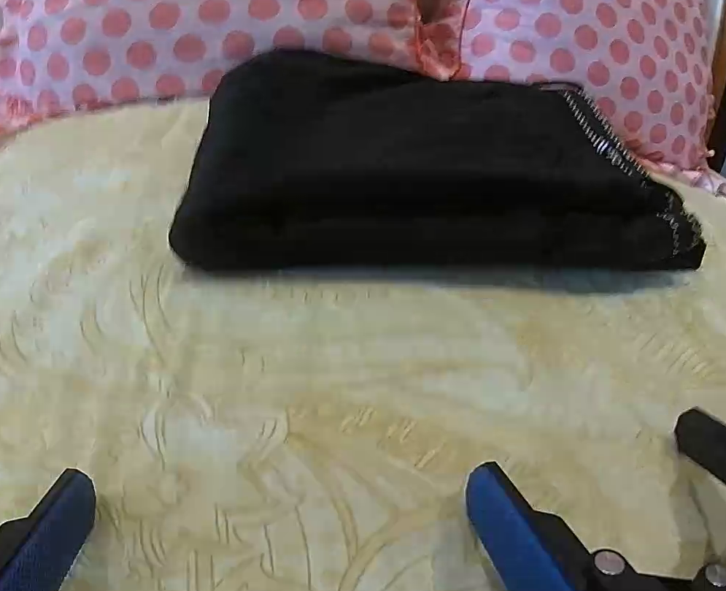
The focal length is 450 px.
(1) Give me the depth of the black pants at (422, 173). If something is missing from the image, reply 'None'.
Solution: 7.1 in
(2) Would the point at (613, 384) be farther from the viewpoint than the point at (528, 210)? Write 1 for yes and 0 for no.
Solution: 0
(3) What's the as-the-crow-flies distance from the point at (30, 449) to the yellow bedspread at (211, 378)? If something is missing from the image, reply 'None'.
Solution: 2.5 in
